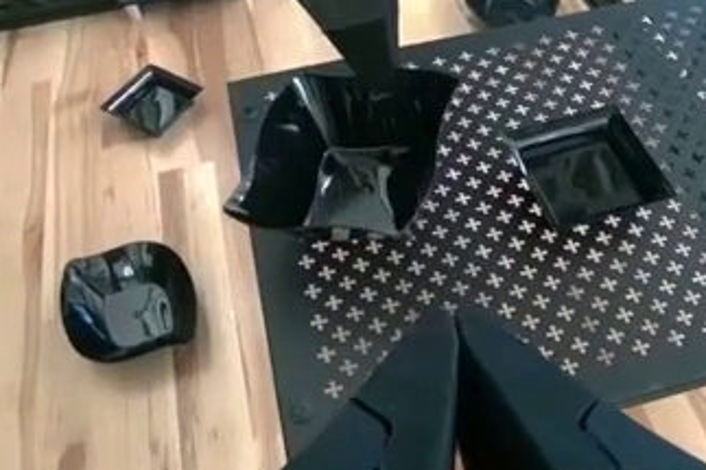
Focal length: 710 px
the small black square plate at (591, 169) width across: 5.8 centimetres
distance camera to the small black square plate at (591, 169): 35.5 centimetres
